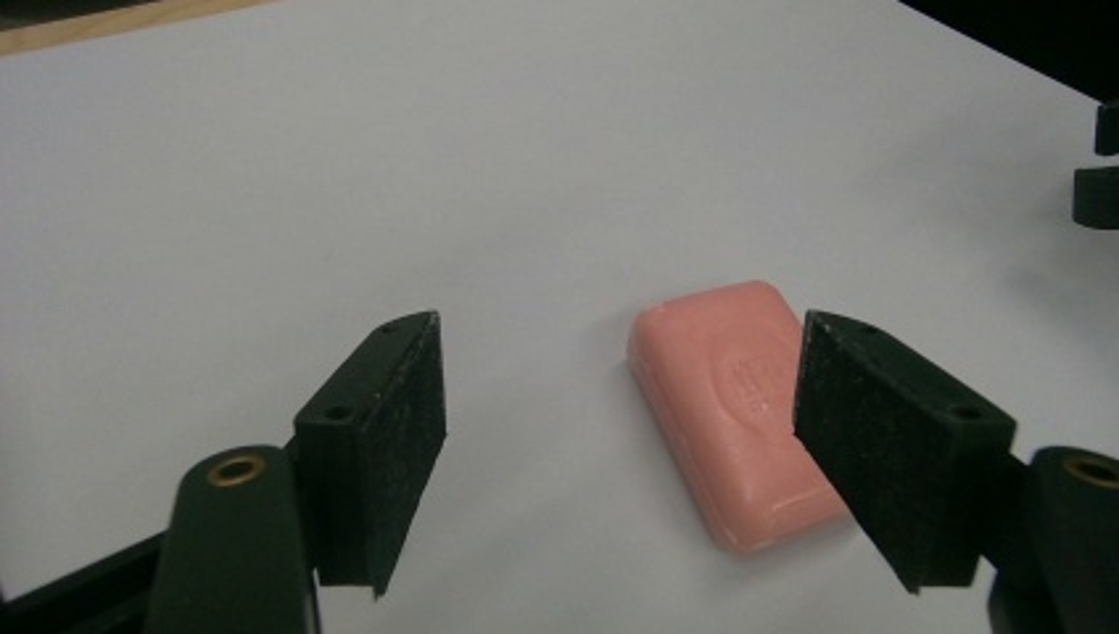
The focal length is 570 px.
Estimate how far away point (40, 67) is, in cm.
27.2
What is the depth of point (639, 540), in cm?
16.3
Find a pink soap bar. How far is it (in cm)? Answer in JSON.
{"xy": [713, 339], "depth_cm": 17.3}
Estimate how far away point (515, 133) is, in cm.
27.0
